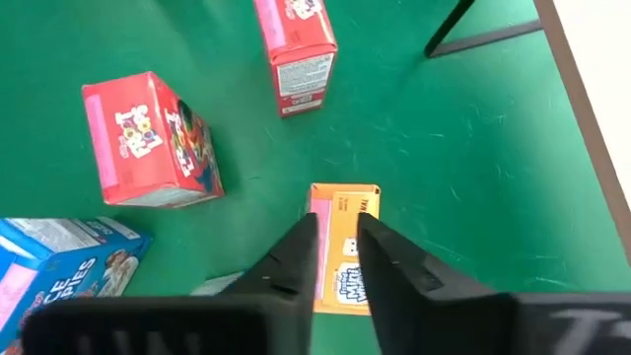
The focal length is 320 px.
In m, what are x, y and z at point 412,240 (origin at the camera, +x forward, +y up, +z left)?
(0.307, -0.059, -0.094)

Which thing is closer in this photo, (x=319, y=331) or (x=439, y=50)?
(x=319, y=331)

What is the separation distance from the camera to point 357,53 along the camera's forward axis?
0.324 meters

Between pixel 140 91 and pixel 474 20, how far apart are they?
32.7 centimetres

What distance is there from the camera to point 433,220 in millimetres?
310

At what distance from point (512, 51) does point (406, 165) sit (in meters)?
0.166

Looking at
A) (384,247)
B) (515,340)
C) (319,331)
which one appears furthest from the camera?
(319,331)

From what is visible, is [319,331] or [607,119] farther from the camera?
[319,331]

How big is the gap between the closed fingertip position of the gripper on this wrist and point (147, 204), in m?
0.163

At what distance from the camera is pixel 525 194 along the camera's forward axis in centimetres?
31.7

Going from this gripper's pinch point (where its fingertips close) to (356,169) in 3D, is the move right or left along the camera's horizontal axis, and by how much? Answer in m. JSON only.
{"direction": "right", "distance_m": 0.030}

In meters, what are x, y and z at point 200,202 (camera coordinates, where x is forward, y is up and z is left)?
(0.302, -0.023, 0.106)

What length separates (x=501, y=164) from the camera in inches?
12.55

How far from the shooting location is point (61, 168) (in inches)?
11.80

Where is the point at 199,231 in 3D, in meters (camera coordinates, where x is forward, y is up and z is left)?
(0.299, -0.049, 0.106)

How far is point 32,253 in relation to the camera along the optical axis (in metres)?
0.173

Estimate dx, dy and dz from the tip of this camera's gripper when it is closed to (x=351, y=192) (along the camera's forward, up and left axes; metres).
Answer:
(0.072, 0.011, -0.010)

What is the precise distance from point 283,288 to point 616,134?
20.3 cm

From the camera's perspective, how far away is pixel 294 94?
0.252 m

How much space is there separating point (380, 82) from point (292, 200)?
0.146 meters

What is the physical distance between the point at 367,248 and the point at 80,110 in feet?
1.090

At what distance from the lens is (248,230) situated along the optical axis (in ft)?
0.989

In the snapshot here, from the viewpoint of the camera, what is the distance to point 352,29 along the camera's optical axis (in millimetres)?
326

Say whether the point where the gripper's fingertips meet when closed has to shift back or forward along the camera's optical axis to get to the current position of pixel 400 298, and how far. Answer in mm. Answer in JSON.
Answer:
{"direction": "back", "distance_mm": 41}

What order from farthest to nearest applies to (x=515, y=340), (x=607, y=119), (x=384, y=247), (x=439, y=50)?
(x=439, y=50)
(x=607, y=119)
(x=384, y=247)
(x=515, y=340)

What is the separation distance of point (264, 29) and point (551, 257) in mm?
332
